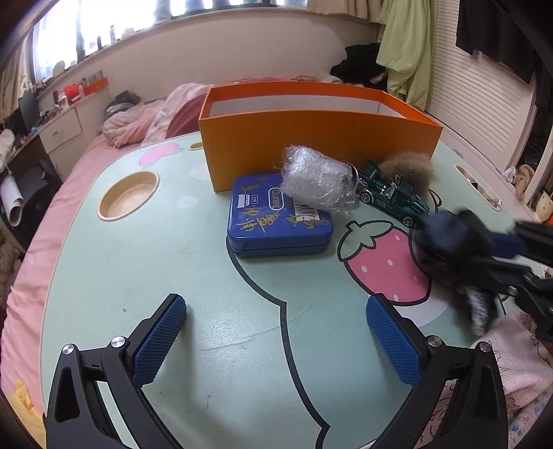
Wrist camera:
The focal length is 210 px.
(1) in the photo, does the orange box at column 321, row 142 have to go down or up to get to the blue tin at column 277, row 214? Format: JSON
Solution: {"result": "down"}
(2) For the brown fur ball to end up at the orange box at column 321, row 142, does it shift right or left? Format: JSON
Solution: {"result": "left"}
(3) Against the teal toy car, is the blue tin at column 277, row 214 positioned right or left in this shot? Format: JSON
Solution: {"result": "left"}
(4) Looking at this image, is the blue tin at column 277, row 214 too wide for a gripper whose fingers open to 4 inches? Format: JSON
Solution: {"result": false}
